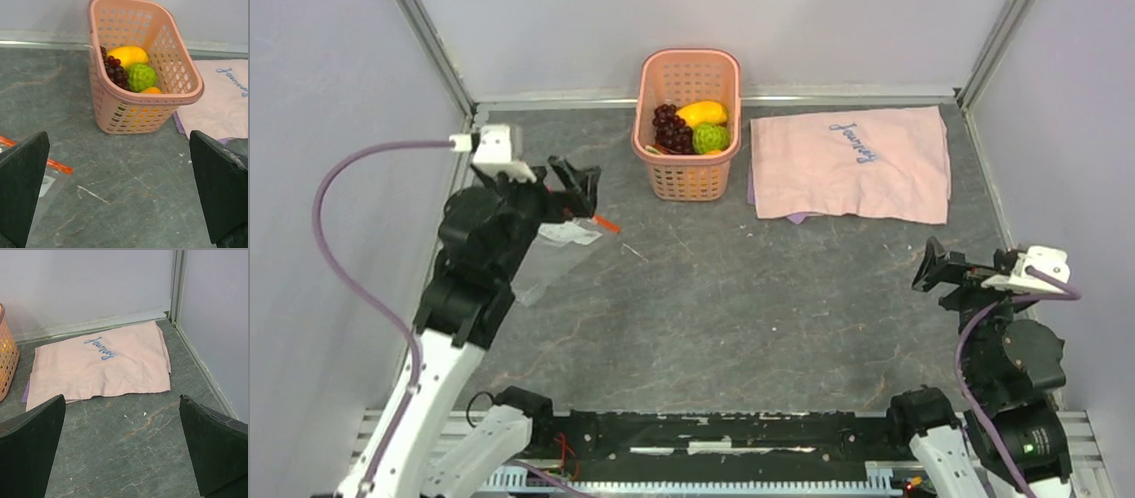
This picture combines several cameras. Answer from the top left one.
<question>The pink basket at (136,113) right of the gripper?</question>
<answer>yes</answer>
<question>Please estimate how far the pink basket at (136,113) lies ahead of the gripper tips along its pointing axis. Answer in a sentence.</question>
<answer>The forward offset of the pink basket at (136,113) from the gripper's fingertips along the approach axis is 0.193 m.</answer>
